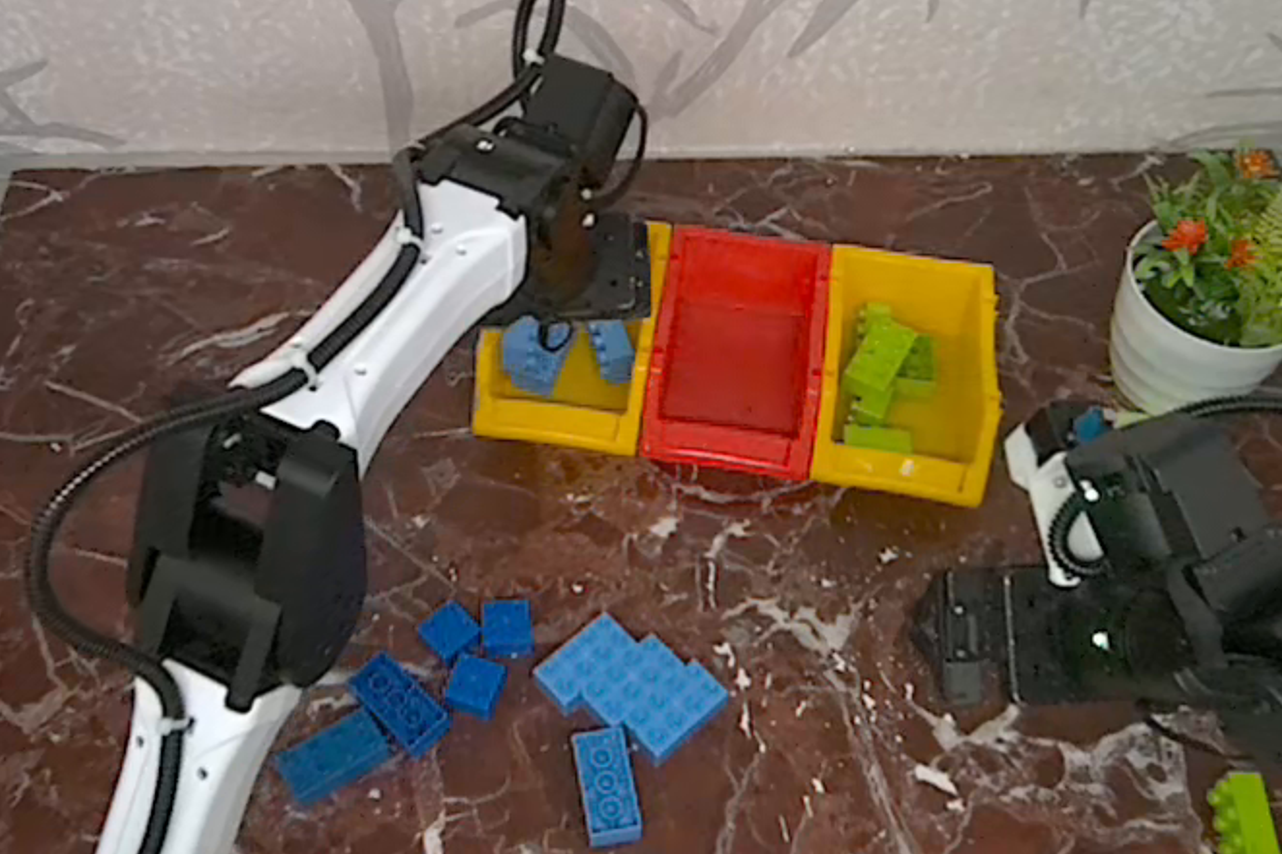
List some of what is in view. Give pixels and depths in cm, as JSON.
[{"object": "green lego brick near base", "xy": [1244, 823], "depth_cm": 84.6}]
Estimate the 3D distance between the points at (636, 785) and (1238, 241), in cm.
54.2
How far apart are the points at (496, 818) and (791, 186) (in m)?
0.582
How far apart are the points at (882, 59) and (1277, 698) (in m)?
0.756
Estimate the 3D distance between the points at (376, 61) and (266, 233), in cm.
17.1
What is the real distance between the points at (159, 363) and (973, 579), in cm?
65.7
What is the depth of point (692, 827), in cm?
87.8
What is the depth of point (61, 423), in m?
1.062
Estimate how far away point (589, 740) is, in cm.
89.5
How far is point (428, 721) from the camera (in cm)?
89.7
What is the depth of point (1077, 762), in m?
0.899
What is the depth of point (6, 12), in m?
1.145
